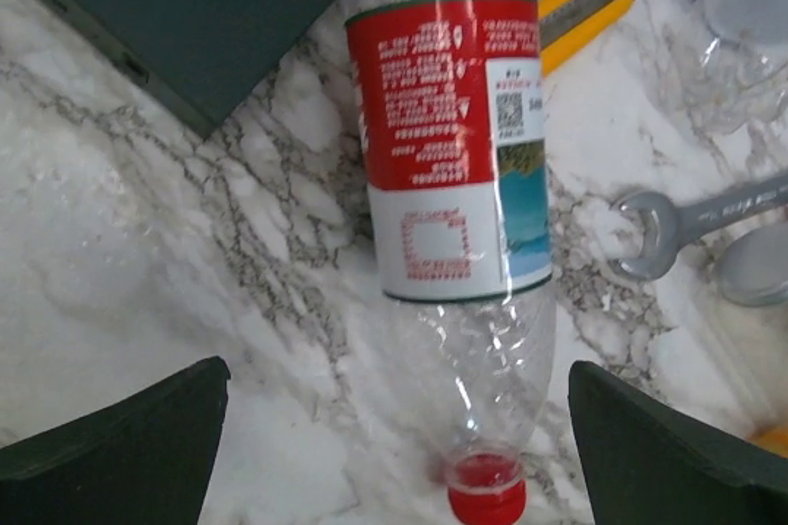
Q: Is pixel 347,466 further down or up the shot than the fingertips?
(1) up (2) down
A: 2
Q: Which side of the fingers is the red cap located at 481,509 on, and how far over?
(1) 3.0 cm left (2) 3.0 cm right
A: 2
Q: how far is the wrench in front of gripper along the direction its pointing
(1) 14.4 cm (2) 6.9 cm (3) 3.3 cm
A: 1
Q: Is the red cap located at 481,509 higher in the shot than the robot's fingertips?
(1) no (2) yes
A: 1
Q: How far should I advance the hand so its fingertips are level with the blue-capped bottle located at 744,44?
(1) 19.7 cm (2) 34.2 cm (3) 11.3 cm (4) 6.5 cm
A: 1
